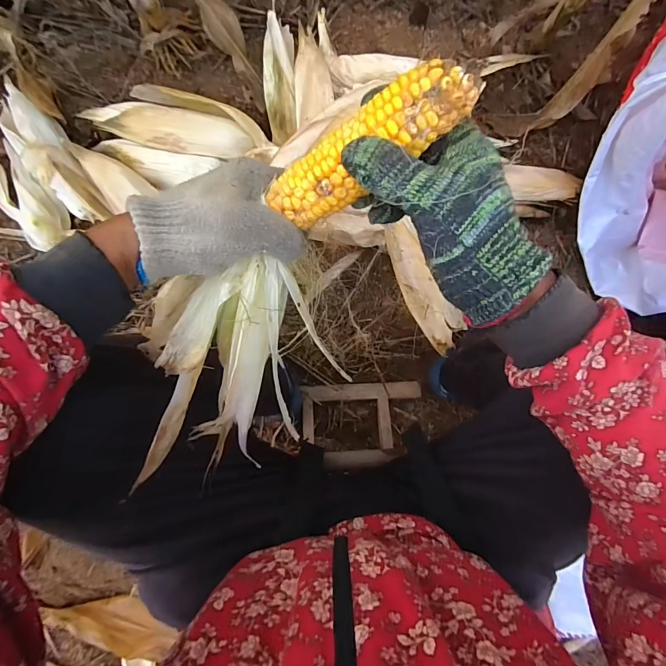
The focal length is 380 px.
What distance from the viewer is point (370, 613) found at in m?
0.235

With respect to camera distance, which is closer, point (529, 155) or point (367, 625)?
point (367, 625)

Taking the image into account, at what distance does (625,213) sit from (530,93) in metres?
0.256

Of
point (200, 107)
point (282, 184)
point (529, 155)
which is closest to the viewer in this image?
point (282, 184)

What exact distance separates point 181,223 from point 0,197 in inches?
25.81

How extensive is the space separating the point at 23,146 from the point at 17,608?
67.5 centimetres

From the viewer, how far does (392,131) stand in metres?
0.211

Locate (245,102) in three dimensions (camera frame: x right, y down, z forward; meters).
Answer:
(-0.148, -0.389, 0.644)

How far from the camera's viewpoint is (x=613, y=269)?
69.3cm

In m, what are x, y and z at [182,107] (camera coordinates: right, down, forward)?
(-0.244, -0.365, 0.619)

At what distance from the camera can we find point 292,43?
60.7cm

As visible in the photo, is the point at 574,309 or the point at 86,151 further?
the point at 86,151

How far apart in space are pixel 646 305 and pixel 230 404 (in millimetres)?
702

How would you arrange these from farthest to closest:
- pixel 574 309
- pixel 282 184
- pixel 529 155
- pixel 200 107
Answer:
pixel 529 155 → pixel 200 107 → pixel 282 184 → pixel 574 309

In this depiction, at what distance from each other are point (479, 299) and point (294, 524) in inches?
11.21

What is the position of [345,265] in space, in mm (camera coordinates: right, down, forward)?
(23, -123, 689)

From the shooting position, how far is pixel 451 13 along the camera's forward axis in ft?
2.034

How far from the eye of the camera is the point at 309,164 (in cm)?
24.0

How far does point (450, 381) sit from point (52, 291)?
22.54 inches

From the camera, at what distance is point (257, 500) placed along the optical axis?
38.5 centimetres

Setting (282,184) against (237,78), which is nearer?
(282,184)

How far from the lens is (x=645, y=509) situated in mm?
232

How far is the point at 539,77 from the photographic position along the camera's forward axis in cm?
63.1
